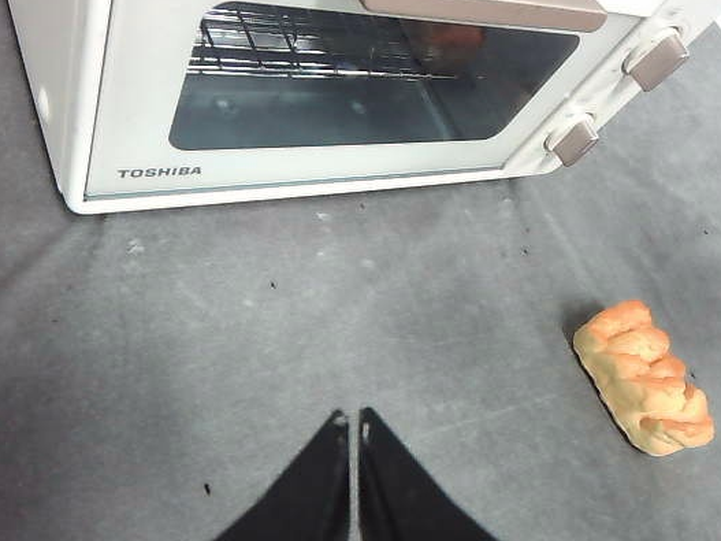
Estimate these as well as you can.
**I'm wondering how far point [614, 200] is from the bread located at [642, 377]. Use m.**
0.224

**camera to point [37, 406] longer than camera to point [494, 467]? (Y/N)**
N

**Work out how far the bread located at [642, 377] is from the camera's viewpoint. Use m.**
0.412

**Point [482, 167] is how far from the camera (m)?**
0.452

**please estimate depth for point [282, 392]
Use m.**
0.337

**is point [614, 200] further away than 0.81 m from cam
(Y/N)**
N

